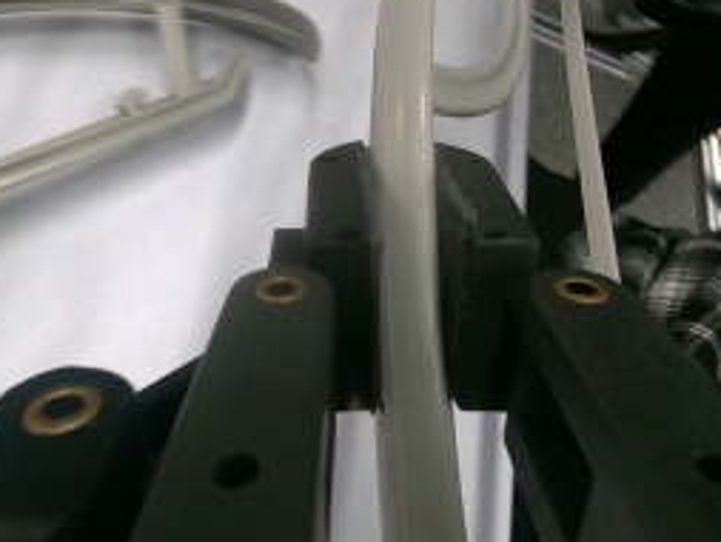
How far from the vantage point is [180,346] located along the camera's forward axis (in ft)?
0.820

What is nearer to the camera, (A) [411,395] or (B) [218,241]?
(A) [411,395]

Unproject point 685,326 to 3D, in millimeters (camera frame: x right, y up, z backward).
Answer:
(207, -35, -395)

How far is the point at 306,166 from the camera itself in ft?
0.982

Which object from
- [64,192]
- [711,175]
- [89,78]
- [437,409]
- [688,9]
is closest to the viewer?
[437,409]

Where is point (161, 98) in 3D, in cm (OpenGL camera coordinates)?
(-8.6, 7.5, -26.6)

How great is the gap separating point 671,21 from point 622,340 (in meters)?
0.371

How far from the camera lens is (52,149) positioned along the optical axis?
23.9cm

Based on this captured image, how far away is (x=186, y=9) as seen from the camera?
27.9cm

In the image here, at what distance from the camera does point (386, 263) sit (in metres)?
0.094

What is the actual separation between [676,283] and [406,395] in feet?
1.275

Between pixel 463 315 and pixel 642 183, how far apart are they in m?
0.526

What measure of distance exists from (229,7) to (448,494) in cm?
26.3

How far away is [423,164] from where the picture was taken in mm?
99

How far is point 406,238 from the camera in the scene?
0.311ft

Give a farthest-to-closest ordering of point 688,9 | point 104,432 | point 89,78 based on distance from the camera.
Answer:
1. point 688,9
2. point 89,78
3. point 104,432

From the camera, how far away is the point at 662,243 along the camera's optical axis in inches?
17.26

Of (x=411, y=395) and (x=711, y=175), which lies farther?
(x=711, y=175)

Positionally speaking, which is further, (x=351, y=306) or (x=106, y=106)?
(x=106, y=106)

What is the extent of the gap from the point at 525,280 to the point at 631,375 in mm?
23

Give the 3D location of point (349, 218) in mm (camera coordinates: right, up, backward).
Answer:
(-2, 8, -91)

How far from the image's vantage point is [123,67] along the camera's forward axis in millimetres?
285

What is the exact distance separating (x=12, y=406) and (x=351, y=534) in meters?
0.207
